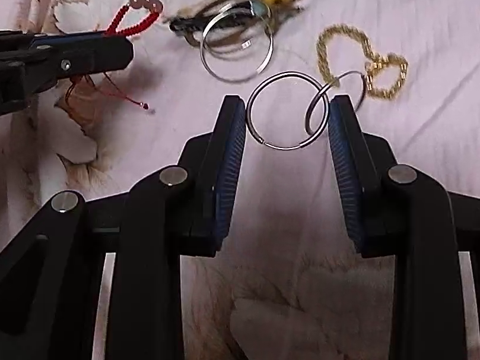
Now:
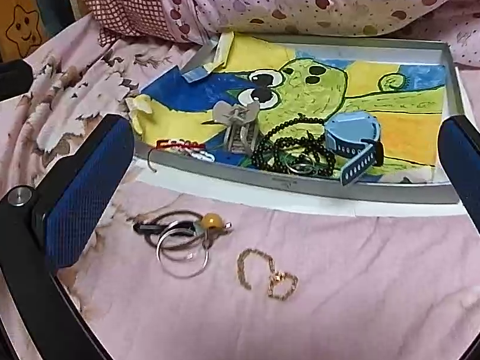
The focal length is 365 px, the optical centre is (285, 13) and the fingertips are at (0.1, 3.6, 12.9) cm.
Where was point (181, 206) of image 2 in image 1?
out of view
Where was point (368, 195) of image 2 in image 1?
out of view
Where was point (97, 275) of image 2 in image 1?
[120, 101]
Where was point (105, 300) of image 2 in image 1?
[128, 131]
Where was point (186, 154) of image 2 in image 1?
out of view
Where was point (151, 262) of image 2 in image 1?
[192, 67]
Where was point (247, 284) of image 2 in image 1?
[334, 79]
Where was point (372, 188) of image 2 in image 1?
out of view
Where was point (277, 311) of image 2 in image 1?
[383, 114]
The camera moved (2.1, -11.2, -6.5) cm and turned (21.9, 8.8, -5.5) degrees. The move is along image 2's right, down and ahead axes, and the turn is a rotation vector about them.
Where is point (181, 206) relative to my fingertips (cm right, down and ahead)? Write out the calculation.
Match in image 1: out of view, so can't triangulate
Estimated depth ≈ 31.0 cm
Right of the camera ≈ -10.2 cm
Down from the camera ≈ 18.8 cm
Offset = (right, down, depth) − fingertips = (-10.2, 18.8, 31.0) − (0.1, 3.6, 12.9) = (-10.3, 15.2, 18.1) cm
If I closed now, would that point be between the fingertips? no
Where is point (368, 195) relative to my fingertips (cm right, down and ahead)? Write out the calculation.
Match in image 1: out of view, so can't triangulate
Estimated depth ≈ 29.4 cm
Right of the camera ≈ 7.5 cm
Down from the camera ≈ 16.4 cm
Offset = (right, down, depth) − fingertips = (7.5, 16.4, 29.4) − (0.1, 3.6, 12.9) = (7.4, 12.8, 16.5) cm
If I closed now, would that point be between the fingertips? no
